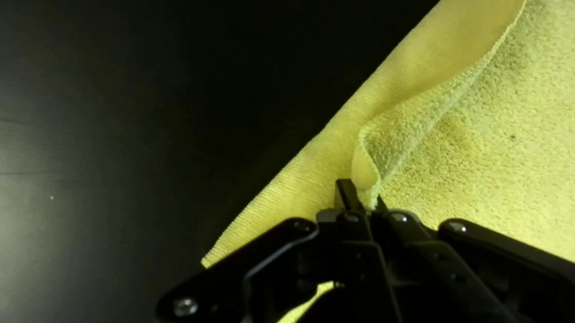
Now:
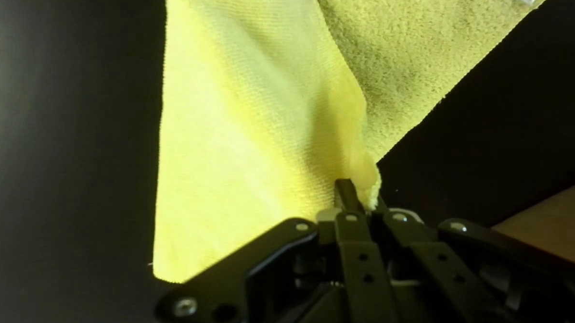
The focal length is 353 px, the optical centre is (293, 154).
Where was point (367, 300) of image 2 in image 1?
on the gripper
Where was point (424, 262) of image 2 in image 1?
on the gripper
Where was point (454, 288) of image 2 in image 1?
on the gripper
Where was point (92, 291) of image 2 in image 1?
out of view
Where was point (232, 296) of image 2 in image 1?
on the gripper
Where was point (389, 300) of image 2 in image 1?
on the gripper
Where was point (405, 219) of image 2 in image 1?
on the gripper
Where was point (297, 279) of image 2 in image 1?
on the gripper
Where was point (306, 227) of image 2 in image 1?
on the gripper
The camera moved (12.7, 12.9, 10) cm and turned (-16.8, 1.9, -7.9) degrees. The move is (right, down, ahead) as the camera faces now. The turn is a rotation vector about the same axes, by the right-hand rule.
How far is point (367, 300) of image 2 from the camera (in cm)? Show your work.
In image 1: it moves with the camera, so can't triangulate
Depth by eye ≈ 7.9 cm
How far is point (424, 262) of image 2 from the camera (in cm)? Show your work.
In image 1: it moves with the camera, so can't triangulate
Depth by eye ≈ 9.6 cm
